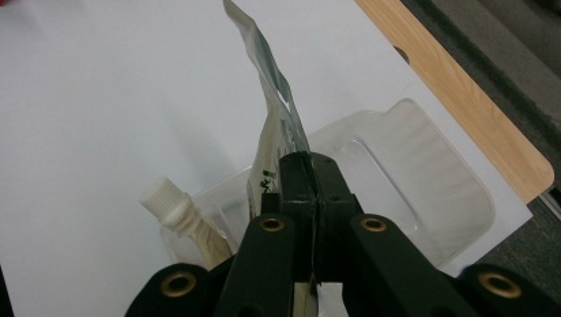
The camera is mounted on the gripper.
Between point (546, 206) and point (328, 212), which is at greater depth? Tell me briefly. Between point (546, 206) and point (328, 212), the more distant from the lens is point (546, 206).
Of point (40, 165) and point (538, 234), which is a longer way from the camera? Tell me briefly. Depth comparison of point (40, 165) and point (538, 234): the farther is point (538, 234).
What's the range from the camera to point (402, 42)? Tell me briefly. Point (402, 42) sits 43.0 cm from the camera.
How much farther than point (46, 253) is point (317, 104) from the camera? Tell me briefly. Relative to point (46, 253), point (317, 104) is further back by 8.5 cm.
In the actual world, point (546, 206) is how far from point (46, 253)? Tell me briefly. The real-world distance between point (546, 206) and point (46, 253) is approximately 140.1 cm.
